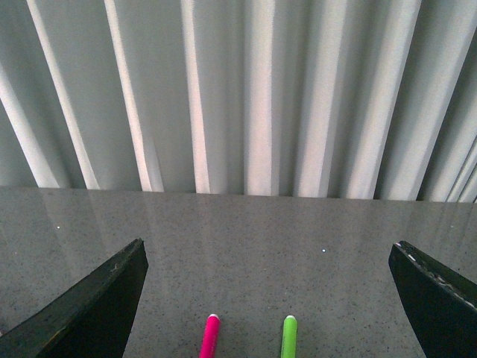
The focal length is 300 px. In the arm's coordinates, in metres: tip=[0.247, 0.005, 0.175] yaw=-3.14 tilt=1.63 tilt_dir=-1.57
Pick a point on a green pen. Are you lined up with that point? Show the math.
Green pen: at (288, 338)
Where the gripper would land if lowered straight down: below the image
Error right in the image ≈ 0.043 m
Error up in the image ≈ 0.149 m
Image right, in the arm's axes = (cos(yaw), sin(yaw)) = (cos(-3.14), sin(-3.14)) = (-1.000, -0.002)
Image up, in the arm's axes = (-sin(yaw), cos(yaw)) = (0.002, -1.000)
Move = error right × image right + error up × image up = 0.043 × (-1.000, -0.002) + 0.149 × (0.002, -1.000) = (-0.043, -0.149) m
Target = tip + move = (0.247, 0.005) + (-0.043, -0.149) = (0.204, -0.144) m
Distance to move = √((-0.043)² + (-0.149)²) = 0.155 m
Lined up (within 0.02 m)? 0.155 ≥ 0.02, so no
